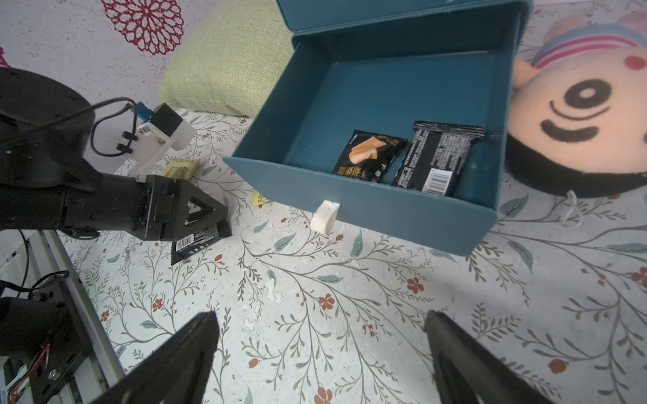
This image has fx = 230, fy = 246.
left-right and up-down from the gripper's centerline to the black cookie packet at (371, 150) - Right: 4.2cm / up: 3.6cm
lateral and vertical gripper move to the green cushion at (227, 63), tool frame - Left: 14.4cm / up: 10.5cm
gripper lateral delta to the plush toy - Right: 18.6cm
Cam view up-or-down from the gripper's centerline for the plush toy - Up
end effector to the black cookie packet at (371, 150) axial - 12.6cm
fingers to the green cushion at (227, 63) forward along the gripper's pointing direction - 32.8cm
